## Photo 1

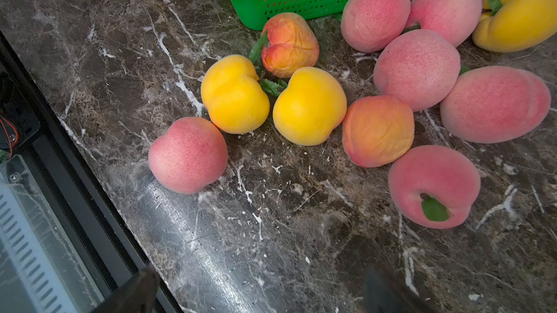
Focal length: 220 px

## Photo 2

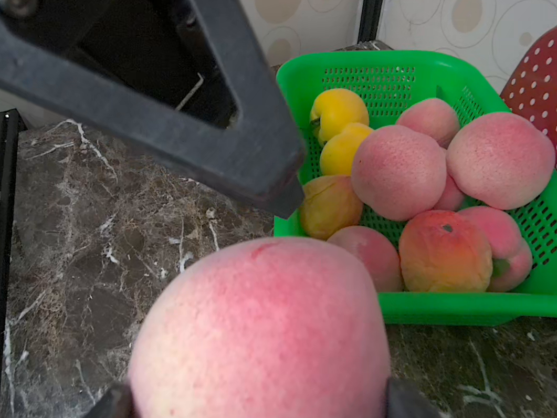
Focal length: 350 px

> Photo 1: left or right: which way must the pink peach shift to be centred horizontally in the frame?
Right.
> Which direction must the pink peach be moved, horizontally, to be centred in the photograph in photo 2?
Left.
